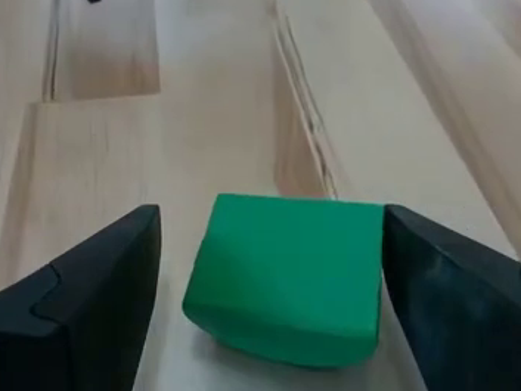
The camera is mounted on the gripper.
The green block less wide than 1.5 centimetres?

No

